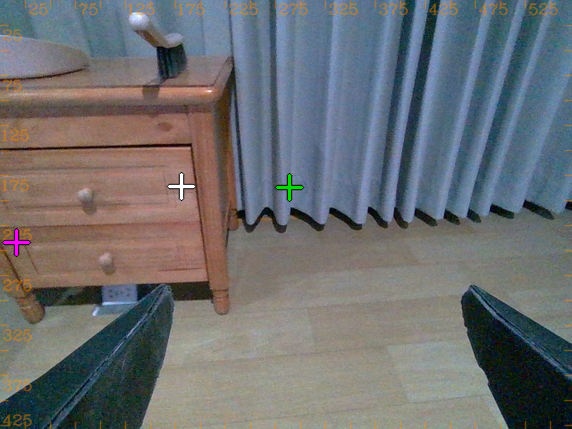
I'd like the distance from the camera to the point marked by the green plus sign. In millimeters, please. about 982 millimeters
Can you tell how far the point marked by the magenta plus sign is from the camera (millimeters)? about 677 millimeters
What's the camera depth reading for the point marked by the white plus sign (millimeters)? about 643 millimeters
